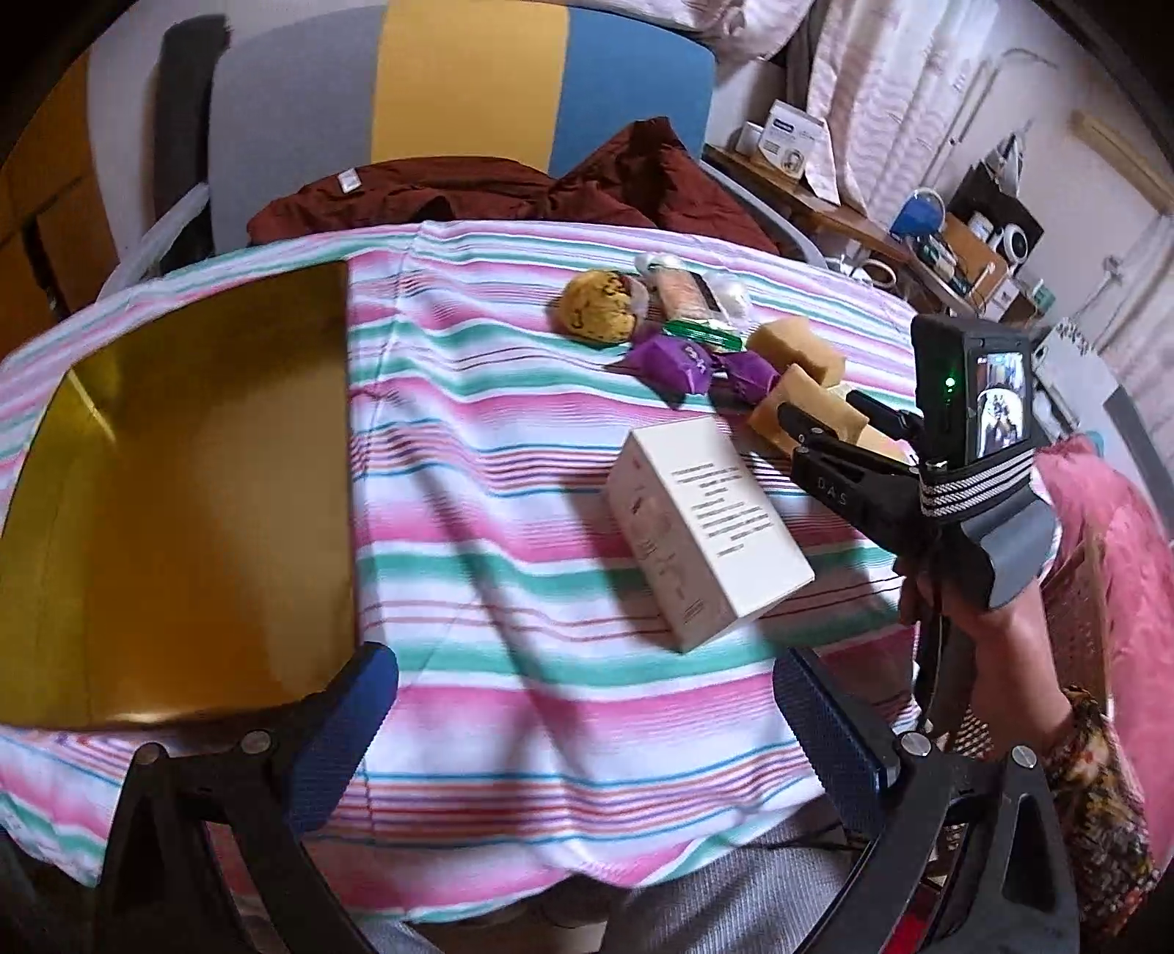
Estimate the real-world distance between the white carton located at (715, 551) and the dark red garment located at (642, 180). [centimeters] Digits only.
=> 86
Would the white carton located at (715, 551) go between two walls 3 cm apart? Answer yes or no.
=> no
